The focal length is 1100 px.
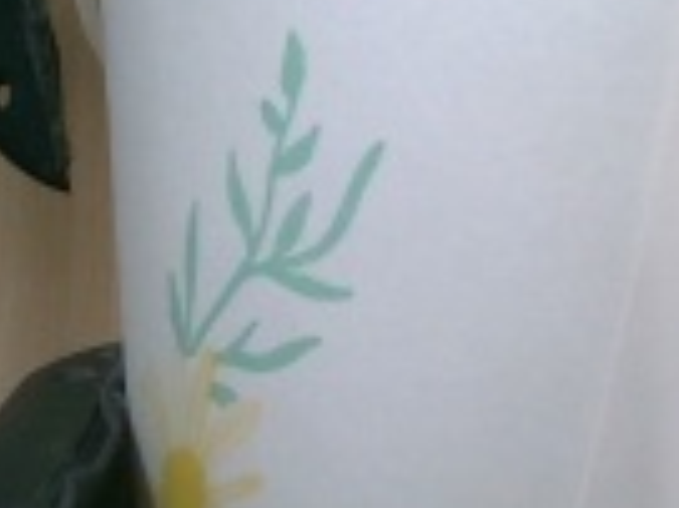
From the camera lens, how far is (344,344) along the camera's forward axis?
7.2cm

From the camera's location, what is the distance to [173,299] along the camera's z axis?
0.080 m

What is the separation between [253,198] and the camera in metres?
0.076

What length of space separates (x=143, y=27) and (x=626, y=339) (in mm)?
43

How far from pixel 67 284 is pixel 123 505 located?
19.8 centimetres

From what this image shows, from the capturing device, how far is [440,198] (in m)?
0.071

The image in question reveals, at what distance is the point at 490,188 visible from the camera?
7.1 centimetres

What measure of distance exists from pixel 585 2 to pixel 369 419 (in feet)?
0.100

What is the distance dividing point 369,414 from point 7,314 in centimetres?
21.5

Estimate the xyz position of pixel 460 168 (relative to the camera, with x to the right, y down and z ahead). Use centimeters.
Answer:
(0.8, -0.5, 7.1)

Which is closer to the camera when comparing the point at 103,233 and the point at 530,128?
the point at 530,128

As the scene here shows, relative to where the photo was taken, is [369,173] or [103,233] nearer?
[369,173]

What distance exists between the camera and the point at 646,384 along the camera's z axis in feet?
0.228

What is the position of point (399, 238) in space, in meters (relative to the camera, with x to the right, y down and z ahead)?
(0.004, -0.001, 0.072)

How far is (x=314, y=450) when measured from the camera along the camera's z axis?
72 millimetres

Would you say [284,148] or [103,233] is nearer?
[284,148]

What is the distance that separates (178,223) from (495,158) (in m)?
0.024

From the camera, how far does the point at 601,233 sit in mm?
70

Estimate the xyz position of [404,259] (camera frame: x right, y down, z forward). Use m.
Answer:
(0.004, 0.000, 0.071)

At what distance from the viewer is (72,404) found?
0.087 meters
